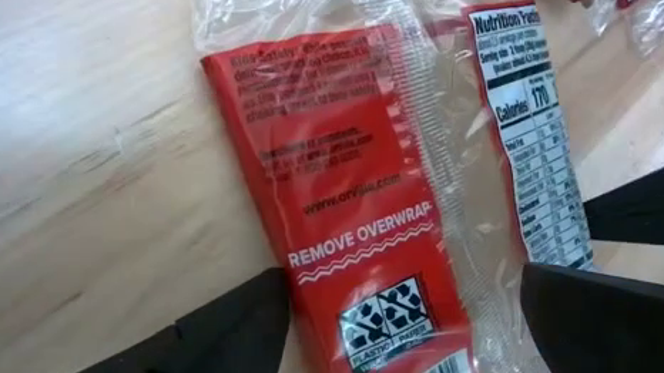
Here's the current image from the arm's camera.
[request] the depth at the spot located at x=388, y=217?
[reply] Approximately 106 mm.
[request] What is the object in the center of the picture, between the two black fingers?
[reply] It is a clear plastic food package with red printed panels.
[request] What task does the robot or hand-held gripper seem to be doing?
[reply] Picking up a packaged food item
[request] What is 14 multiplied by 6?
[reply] 84
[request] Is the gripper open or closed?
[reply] Open
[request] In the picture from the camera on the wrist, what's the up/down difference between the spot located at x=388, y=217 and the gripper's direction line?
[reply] Target offset 17 mm up.
